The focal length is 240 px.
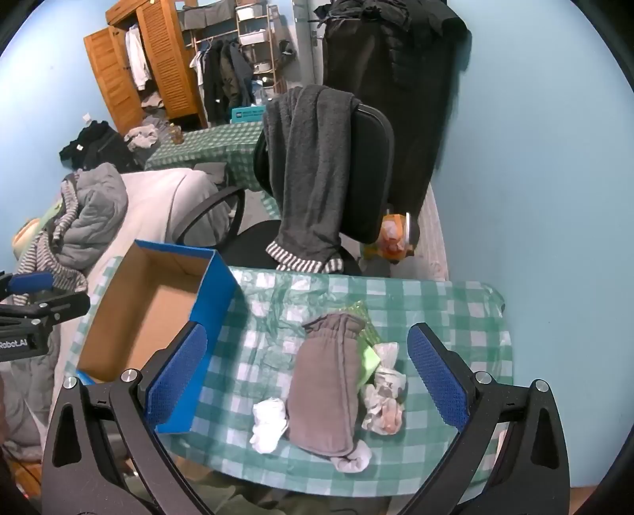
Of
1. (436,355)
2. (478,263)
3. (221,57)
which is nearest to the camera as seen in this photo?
(436,355)

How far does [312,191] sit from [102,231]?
3.404 feet

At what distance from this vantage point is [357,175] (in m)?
0.570

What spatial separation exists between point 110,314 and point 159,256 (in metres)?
0.165

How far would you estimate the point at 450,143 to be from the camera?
72.3cm

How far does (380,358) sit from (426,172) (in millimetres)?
948

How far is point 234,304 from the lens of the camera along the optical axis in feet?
1.444

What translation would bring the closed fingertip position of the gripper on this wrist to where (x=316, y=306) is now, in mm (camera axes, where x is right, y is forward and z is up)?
(17, 297, -52)

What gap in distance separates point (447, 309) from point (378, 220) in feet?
0.860

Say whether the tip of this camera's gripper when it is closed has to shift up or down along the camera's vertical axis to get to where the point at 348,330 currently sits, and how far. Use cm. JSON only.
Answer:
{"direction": "down", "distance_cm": 6.3}

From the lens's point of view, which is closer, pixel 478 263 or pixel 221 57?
pixel 478 263

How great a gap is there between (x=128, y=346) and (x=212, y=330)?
23.1 cm

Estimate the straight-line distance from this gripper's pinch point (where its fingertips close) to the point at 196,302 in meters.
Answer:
0.257

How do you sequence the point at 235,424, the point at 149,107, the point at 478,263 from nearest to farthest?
the point at 235,424 → the point at 478,263 → the point at 149,107

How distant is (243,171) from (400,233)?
45.83 inches

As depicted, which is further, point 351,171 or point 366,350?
point 351,171

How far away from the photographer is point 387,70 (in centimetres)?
64.5

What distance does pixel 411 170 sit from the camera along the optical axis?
982mm

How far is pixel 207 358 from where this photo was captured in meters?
0.368

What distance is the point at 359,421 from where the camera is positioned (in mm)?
306

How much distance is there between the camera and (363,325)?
1.078 feet

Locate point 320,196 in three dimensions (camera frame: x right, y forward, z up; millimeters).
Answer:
(38, 652, 165)

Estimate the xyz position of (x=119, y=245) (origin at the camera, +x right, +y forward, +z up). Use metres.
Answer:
(-0.905, 0.929, 0.057)

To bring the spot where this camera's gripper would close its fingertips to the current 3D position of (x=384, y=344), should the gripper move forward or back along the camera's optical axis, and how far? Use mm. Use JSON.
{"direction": "forward", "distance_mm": 204}

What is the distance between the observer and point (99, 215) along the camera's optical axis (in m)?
0.850

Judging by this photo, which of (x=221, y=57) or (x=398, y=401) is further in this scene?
(x=221, y=57)

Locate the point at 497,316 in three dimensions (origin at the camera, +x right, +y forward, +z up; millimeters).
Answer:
(369, 357, -116)
